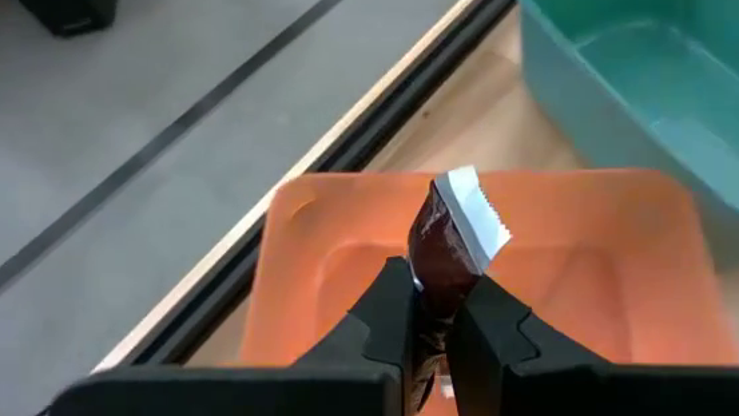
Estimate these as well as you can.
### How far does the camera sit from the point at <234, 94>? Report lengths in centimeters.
156.8 cm

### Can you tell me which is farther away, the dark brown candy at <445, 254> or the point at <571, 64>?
the point at <571, 64>

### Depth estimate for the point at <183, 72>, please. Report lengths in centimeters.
166.5 cm

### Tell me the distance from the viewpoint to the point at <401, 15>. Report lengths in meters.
1.617 m

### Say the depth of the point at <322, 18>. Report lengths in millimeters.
1682 mm

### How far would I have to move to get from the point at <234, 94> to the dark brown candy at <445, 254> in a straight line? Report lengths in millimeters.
1625 mm

